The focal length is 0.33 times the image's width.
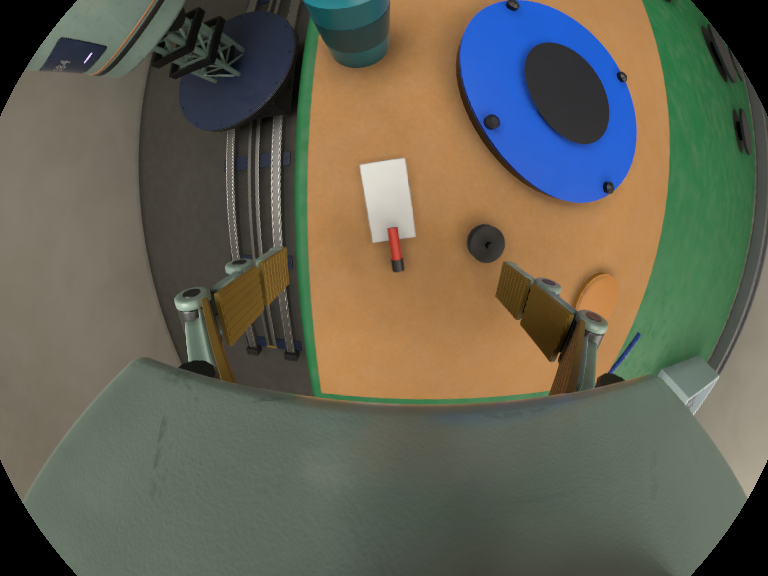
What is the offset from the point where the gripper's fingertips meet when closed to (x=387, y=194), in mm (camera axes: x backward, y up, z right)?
(-62, 88, -5)

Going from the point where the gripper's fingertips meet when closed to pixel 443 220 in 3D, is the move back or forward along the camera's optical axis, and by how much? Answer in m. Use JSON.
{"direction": "forward", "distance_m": 0.077}

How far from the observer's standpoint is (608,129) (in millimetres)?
188

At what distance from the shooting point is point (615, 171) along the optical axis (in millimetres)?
210

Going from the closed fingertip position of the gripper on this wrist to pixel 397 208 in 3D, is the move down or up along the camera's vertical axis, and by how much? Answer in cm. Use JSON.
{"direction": "up", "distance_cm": 7.4}

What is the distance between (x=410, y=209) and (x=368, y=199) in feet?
0.155

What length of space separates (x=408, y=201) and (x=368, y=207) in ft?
0.145

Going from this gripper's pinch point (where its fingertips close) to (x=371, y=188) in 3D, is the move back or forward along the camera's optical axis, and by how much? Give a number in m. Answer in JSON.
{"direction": "forward", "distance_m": 0.060}

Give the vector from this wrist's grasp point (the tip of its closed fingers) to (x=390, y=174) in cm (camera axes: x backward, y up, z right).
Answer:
(-5.4, 10.8, -0.2)

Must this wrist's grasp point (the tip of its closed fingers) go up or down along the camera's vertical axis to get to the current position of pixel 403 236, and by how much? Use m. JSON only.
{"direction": "up", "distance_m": 0.045}

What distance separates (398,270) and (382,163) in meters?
0.120

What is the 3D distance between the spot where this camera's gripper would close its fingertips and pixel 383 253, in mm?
99

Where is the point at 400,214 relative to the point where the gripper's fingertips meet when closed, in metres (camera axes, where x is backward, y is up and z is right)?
(-0.071, 0.068, 0.009)

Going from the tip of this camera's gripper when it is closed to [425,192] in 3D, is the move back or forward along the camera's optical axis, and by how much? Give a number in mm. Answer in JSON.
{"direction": "forward", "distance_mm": 65}

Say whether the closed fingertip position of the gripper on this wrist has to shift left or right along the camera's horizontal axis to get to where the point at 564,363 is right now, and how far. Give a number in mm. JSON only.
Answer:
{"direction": "right", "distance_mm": 74}

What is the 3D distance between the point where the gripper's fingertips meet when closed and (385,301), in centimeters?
12.3

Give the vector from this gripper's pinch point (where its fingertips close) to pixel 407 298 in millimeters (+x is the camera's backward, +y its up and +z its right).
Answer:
(-117, -26, 20)

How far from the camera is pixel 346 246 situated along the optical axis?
291mm

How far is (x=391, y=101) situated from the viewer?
0.223m

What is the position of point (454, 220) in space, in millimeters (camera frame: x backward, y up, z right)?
(-276, 77, 81)
